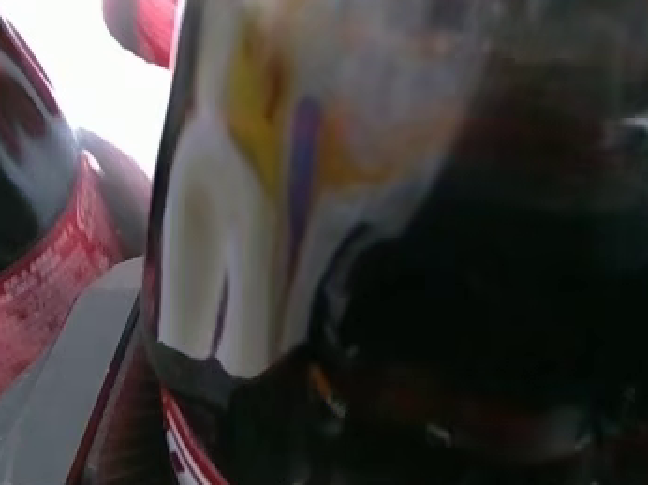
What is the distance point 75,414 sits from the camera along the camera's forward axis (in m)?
0.065

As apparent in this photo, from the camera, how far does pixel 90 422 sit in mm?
65

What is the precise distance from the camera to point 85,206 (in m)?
0.119

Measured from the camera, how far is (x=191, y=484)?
66 mm

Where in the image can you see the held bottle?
(486,229)

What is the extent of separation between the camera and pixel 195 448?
6.4 centimetres

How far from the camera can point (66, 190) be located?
0.114 m

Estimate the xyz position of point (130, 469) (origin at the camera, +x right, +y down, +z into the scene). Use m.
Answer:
(-0.018, 0.020, 0.068)

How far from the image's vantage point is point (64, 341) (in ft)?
0.243

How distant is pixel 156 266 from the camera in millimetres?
63
